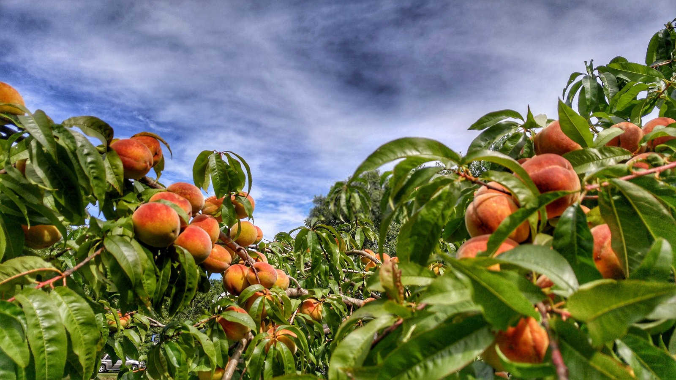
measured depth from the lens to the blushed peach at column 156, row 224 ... 68.1 cm
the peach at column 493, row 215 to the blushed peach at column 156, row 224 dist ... 49.2 cm
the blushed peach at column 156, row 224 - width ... 6.7 cm
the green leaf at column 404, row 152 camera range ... 41.2 cm
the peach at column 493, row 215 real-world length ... 6.9 cm
